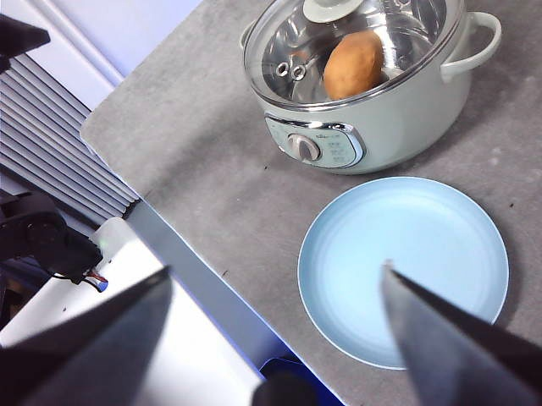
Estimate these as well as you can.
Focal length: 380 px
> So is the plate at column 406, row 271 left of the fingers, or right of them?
For the plate at column 406, row 271, it's right.
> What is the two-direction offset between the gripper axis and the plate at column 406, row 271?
Move the gripper 133 millimeters to the right and 135 millimeters down.
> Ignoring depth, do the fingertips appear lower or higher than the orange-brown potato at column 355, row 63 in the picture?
In the picture, the fingertips appear lower than the orange-brown potato at column 355, row 63.
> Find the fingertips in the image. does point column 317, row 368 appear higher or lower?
Point column 317, row 368 is lower in the image.
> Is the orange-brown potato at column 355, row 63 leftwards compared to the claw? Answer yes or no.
No.
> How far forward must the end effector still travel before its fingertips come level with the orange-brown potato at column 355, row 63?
342 millimeters or so.
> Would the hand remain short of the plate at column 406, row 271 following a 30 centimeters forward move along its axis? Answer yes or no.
No.
